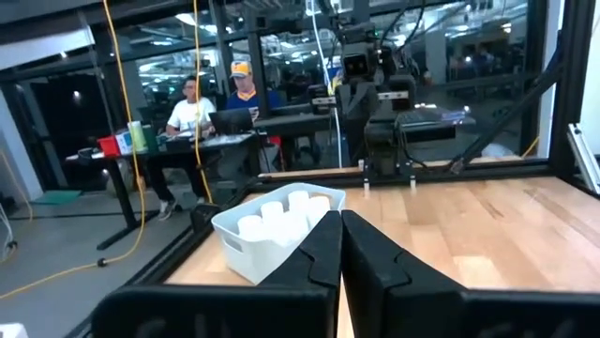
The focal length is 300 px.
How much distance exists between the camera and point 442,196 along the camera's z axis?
62.7cm

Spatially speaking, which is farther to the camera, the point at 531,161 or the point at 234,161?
the point at 234,161

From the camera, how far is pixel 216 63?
10.546ft

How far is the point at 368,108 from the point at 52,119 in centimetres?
439.1

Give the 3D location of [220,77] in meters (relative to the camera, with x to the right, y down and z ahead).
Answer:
(-0.858, -0.991, 3.168)

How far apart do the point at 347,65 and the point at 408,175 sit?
1.034 feet

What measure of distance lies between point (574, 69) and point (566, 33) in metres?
0.07

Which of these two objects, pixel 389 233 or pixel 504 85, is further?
pixel 504 85

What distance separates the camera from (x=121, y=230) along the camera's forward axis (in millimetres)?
2724

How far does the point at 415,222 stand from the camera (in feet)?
1.78

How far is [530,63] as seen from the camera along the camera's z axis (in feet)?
9.02

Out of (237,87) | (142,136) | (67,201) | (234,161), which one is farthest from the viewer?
(67,201)

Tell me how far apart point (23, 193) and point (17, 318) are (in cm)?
266.5

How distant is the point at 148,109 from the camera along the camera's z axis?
11.421 ft

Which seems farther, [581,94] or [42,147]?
[42,147]

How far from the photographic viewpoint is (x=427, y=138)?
104.5cm

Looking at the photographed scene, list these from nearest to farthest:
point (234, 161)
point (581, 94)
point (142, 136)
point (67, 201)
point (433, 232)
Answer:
point (433, 232)
point (581, 94)
point (142, 136)
point (234, 161)
point (67, 201)

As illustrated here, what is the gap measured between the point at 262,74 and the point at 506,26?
2.76m

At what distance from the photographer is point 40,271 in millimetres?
2242

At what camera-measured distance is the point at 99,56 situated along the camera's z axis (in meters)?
3.18

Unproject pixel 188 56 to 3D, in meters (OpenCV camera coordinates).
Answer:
(-1.249, -1.265, 3.312)

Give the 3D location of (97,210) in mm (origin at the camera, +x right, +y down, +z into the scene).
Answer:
(-2300, 430, 3381)

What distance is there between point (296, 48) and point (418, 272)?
9.930ft
